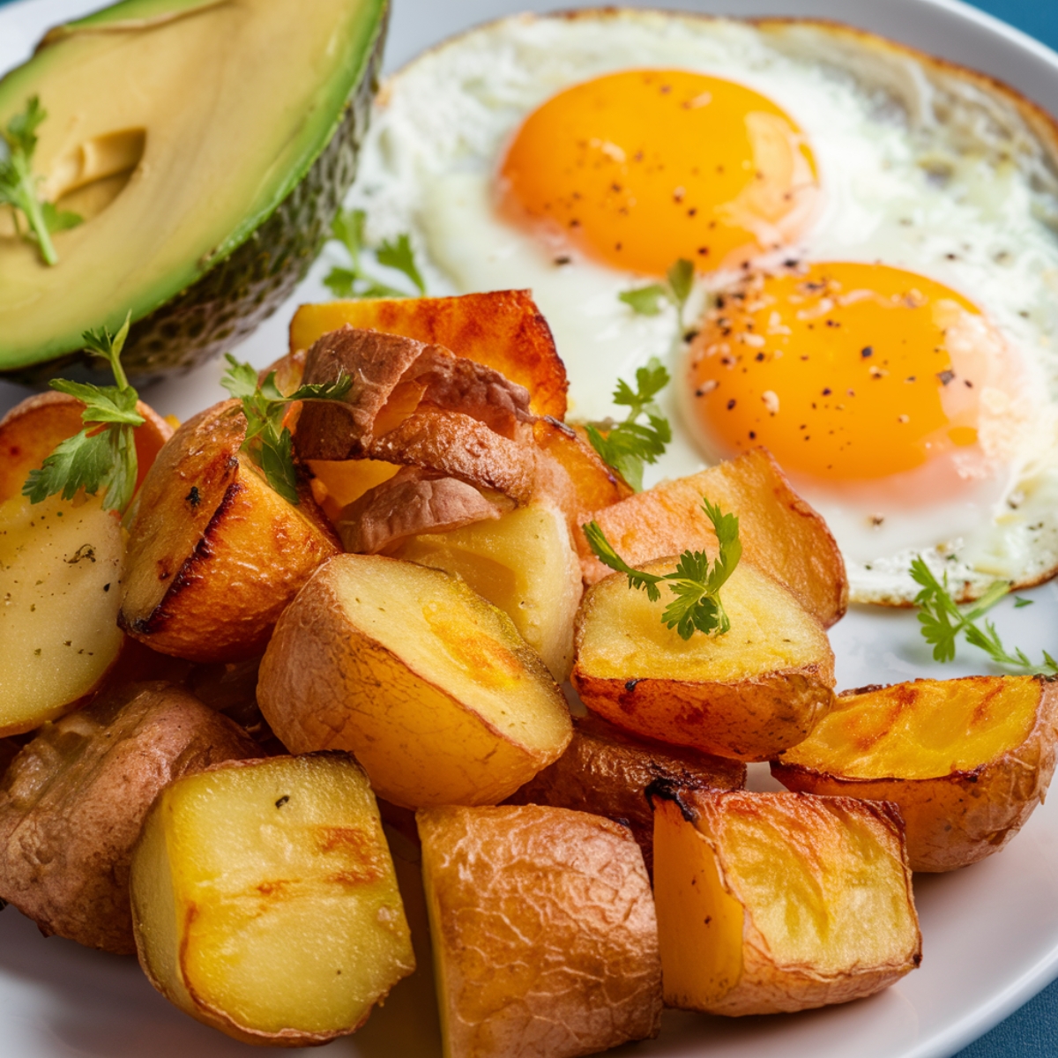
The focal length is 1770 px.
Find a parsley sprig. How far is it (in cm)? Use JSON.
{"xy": [96, 435], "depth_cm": 22.1}
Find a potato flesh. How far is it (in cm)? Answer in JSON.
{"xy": [271, 898], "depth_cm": 19.0}
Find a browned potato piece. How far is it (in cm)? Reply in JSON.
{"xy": [412, 683], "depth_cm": 19.4}
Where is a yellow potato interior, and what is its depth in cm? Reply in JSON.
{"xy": [922, 729], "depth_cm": 21.5}
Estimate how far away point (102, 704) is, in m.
0.22
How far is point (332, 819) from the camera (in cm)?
19.4
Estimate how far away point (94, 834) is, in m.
0.20
